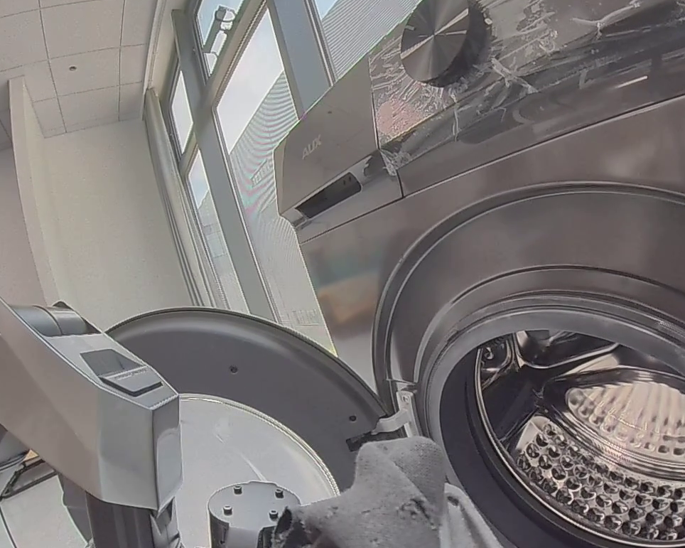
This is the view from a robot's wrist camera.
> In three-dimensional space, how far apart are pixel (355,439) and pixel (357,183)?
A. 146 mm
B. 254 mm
B
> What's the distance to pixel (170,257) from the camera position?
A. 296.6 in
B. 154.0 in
B
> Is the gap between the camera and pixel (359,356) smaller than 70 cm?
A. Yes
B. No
A
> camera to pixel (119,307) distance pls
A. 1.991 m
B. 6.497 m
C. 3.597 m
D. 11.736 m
C
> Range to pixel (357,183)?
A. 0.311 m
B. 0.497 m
A
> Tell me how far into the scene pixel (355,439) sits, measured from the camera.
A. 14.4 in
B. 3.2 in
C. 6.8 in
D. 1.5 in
A
